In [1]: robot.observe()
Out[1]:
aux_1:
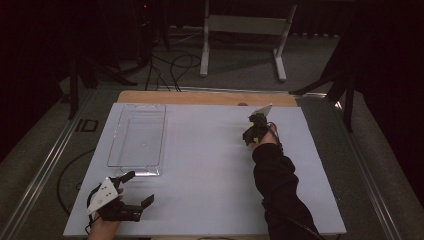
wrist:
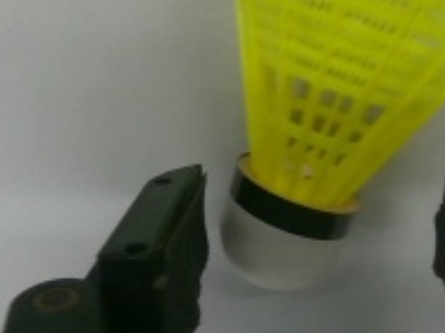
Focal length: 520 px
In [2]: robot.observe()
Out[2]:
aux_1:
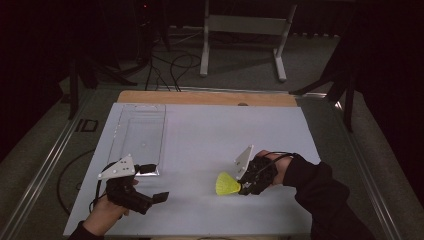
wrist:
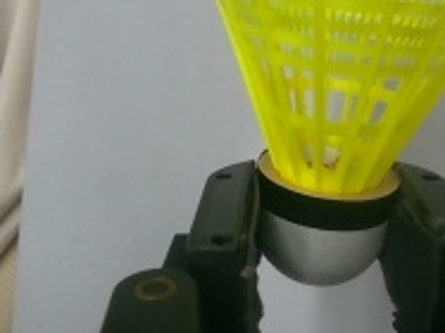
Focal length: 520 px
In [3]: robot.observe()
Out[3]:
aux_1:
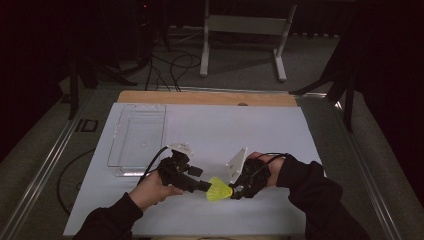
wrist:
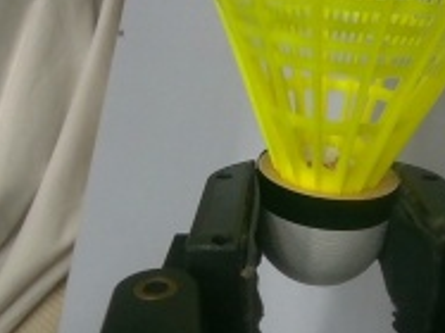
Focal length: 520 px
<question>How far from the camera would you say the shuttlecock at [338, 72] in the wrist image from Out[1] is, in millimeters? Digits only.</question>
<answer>80</answer>
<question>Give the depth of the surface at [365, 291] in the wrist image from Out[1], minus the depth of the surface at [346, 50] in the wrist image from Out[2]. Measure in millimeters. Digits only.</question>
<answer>54</answer>
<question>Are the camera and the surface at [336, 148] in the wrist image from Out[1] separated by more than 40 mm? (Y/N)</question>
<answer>Y</answer>
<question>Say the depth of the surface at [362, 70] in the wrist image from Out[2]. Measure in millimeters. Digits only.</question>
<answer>67</answer>
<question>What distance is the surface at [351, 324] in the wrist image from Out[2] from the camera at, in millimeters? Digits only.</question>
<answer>176</answer>
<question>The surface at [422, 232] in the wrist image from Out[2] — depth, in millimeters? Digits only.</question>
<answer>75</answer>
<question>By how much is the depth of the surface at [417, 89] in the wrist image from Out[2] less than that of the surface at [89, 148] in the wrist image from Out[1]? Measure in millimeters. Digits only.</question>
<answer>53</answer>
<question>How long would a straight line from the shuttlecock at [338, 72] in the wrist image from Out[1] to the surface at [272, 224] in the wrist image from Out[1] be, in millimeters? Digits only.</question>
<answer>31</answer>
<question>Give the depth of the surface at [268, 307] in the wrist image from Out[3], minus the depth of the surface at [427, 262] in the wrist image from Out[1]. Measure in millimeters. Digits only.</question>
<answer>74</answer>
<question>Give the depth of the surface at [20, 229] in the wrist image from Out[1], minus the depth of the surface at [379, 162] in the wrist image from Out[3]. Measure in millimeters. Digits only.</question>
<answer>46</answer>
